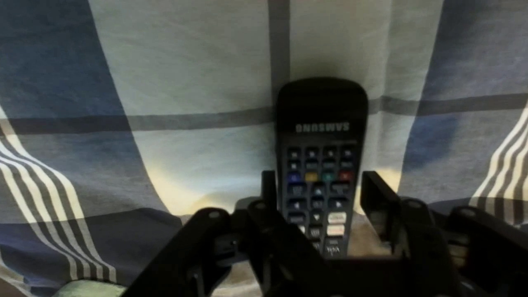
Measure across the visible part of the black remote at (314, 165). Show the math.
Actual span ≈ 4.6 cm
Edges: (275, 161), (360, 170)
Apparent span = √((360 - 275)² + (170 - 161)²) = 85 px
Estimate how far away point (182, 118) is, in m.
0.159
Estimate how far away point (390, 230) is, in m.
0.134
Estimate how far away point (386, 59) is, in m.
0.148
